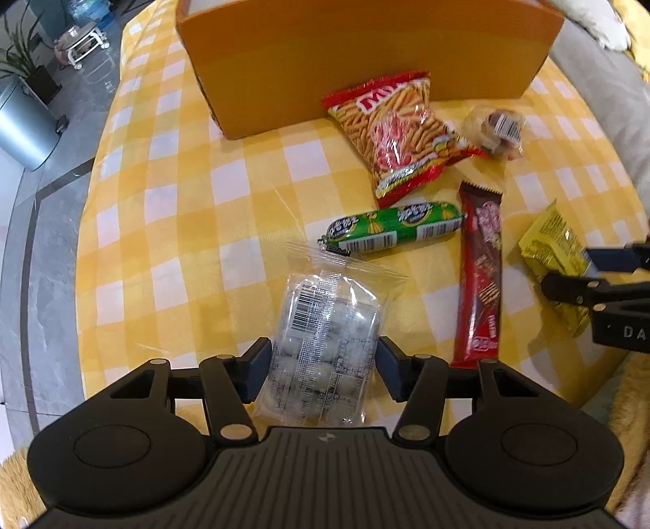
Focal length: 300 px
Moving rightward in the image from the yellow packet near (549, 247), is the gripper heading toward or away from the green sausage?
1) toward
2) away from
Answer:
2)
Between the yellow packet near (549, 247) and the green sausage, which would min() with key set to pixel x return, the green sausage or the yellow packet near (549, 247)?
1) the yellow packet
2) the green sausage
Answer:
2)
